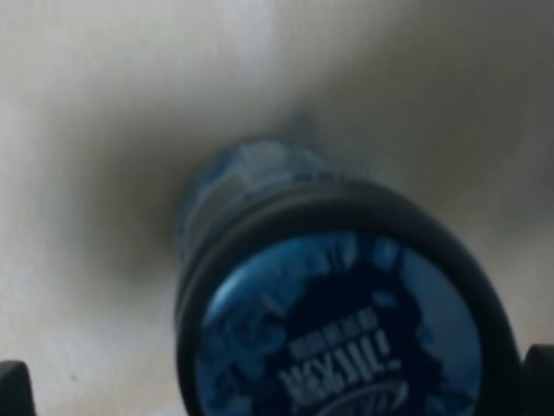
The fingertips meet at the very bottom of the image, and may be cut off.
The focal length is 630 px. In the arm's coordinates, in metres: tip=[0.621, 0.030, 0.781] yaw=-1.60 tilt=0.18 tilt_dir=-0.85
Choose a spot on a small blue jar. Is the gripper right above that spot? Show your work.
Small blue jar: pixel (342, 358)
Spot straight below the gripper: (236, 309)
Error right in the image ≈ 0.005 m
Error up in the image ≈ 0.024 m, ignoring height (the point only appears below the landing spot because of the viewpoint)
Image right, in the arm's axes = (cos(yaw), sin(yaw)) = (cos(-1.60), sin(-1.60)) = (-0.029, -1.000)
Image up, in the arm's axes = (-sin(yaw), cos(yaw)) = (1.000, -0.029)
Move = error right × image right + error up × image up = 0.005 × (-0.029, -1.000) + 0.024 × (1.000, -0.029) = (0.024, -0.006) m
New position = tip + move = (0.621, 0.030) + (0.024, -0.006) = (0.645, 0.024) m
Distance to move = √(0.024² + (-0.006)²) = 0.025 m
Lined up (within 0.02 m)? 0.025 ≥ 0.02, so no
